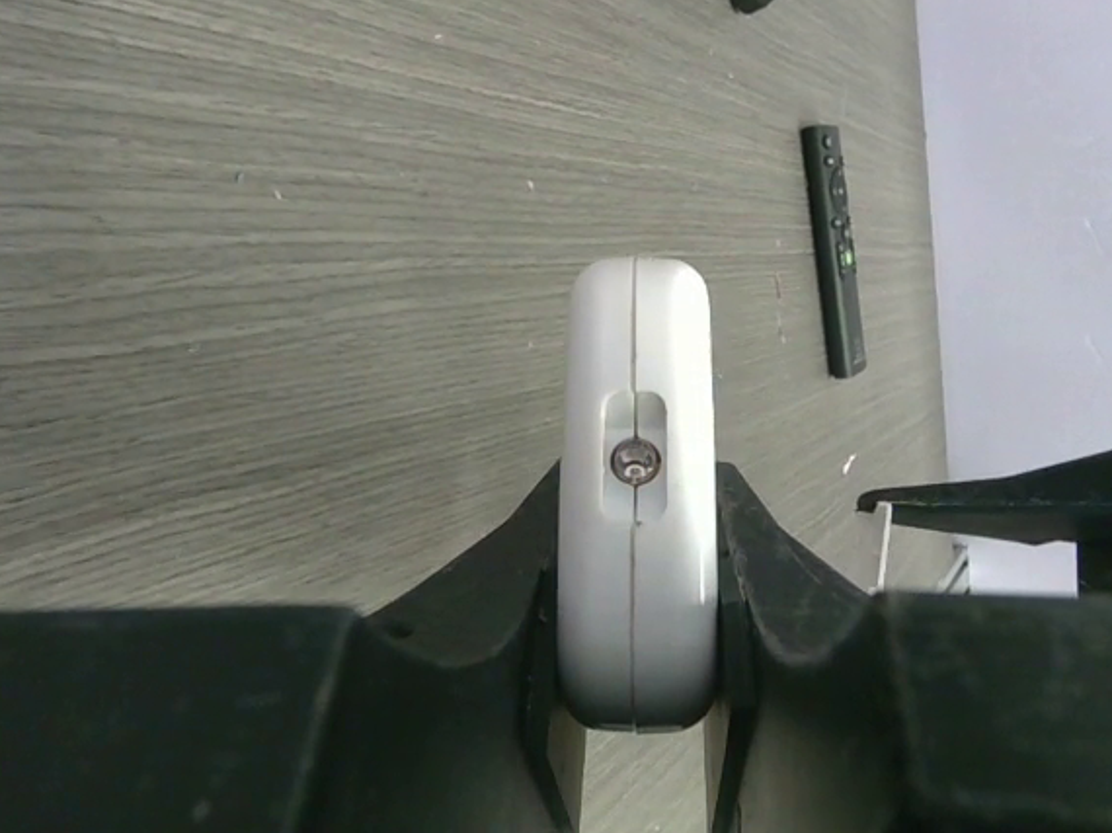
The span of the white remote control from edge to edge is 1.7 centimetres.
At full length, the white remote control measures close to 5.2 centimetres.
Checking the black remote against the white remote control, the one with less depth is the white remote control.
